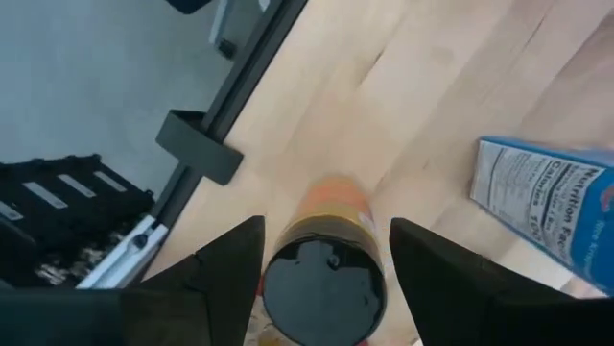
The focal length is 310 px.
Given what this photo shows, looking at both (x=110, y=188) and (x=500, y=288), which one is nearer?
(x=500, y=288)

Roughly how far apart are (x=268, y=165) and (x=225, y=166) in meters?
0.029

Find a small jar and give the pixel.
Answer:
[323,279]

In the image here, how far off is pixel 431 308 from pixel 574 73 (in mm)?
187

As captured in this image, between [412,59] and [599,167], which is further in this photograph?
[412,59]

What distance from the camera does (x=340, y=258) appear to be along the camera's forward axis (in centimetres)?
9.5

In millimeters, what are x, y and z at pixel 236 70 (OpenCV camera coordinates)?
(-46, -69, 207)

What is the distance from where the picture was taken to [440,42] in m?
0.188

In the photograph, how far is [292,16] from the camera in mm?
198

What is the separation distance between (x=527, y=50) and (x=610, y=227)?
132 mm

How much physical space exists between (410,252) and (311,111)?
0.136 meters

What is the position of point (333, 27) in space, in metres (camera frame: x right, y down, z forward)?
(0.018, -0.093, 0.196)

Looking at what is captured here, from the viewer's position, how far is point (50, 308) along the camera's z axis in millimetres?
34

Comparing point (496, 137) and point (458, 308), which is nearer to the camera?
point (458, 308)

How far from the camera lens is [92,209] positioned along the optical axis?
1.144ft

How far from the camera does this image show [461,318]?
0.216 feet

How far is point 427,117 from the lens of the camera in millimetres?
196

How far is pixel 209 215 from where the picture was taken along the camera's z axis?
230mm
